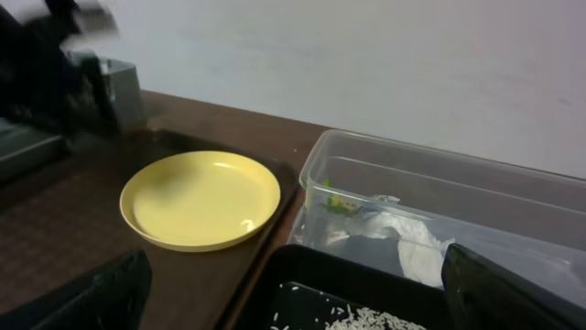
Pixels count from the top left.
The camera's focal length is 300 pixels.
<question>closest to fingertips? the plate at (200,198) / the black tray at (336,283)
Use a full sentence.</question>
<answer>Between the plate and the black tray at (336,283), my fingertips are closest to the black tray.</answer>
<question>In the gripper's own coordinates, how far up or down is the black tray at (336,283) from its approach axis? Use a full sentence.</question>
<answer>The TCP, moving up or down in the gripper's own frame to center on the black tray at (336,283), needs to go 14.1 cm down.</answer>
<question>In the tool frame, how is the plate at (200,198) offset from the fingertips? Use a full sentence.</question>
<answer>In the end effector's own frame, reaching the plate at (200,198) takes a move of 11.6 cm left, 12.4 cm down and 25.0 cm forward.</answer>
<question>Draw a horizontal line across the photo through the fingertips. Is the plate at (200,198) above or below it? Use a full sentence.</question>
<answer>In the photo, the plate at (200,198) is above the fingertips.</answer>
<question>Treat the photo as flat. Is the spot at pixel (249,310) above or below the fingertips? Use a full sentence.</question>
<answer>In the photo, the spot at pixel (249,310) is below the fingertips.</answer>
